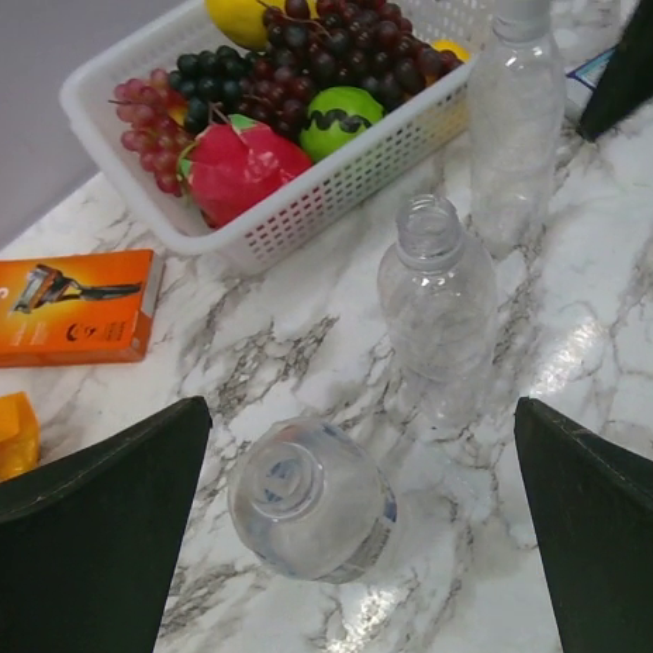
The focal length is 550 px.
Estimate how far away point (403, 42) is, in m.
0.45
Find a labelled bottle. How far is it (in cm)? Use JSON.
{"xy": [517, 85], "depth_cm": 32.7}
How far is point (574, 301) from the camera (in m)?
0.44
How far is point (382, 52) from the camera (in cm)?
45.6
